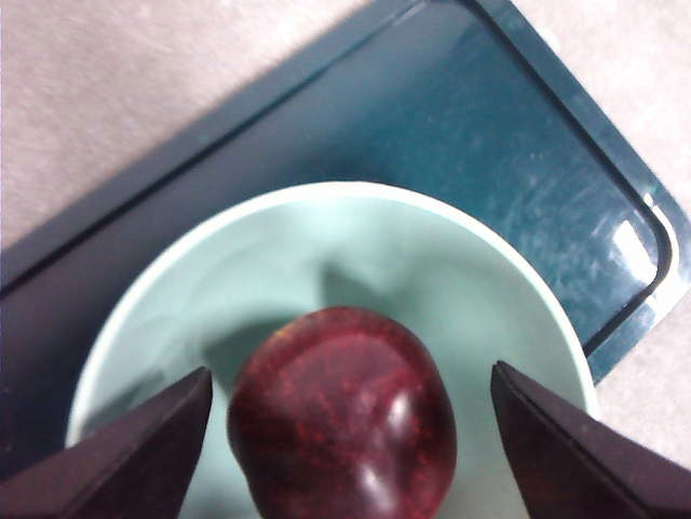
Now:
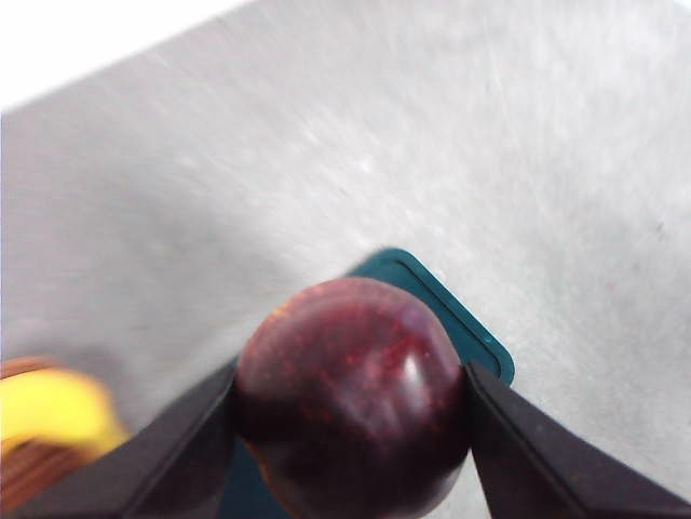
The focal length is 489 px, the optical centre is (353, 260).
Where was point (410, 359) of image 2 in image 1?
moved
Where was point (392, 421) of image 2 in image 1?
moved
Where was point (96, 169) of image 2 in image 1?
out of view
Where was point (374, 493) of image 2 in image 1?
moved
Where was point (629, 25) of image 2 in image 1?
out of view
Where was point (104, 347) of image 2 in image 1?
out of view
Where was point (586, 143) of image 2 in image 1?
out of view
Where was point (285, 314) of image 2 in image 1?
moved
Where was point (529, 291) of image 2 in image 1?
out of view
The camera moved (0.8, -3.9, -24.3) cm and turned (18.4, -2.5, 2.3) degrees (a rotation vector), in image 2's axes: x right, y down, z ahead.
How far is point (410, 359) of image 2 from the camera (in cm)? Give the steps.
Match in image 1: it moved, so can't triangulate
Depth by eye ~ 10.2 cm
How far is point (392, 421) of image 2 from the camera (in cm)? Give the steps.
Match in image 1: it moved, so can't triangulate
Depth by eye ~ 9.6 cm
